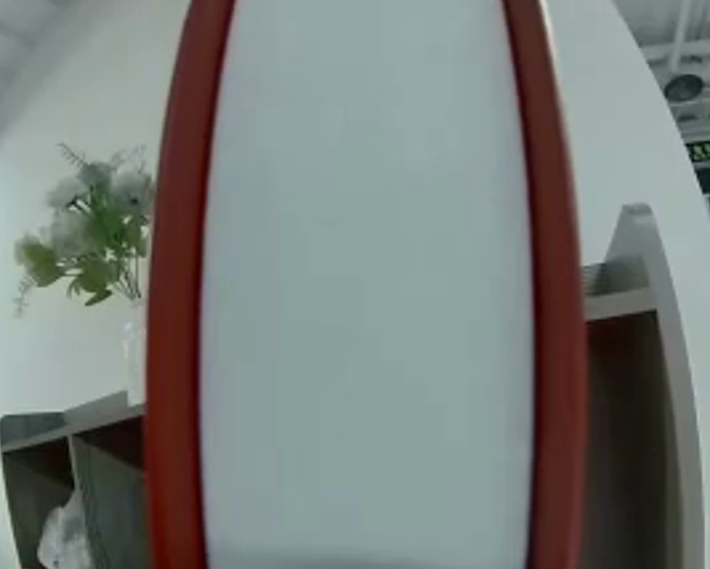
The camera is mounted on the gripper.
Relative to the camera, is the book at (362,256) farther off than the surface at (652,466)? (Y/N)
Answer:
N
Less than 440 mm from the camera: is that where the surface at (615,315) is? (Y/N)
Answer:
Y
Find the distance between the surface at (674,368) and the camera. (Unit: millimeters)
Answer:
around 160 mm
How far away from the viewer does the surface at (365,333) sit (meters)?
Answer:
around 0.049 m
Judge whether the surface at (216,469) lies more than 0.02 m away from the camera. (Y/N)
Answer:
Y
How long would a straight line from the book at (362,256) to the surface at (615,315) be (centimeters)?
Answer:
around 18.2 cm
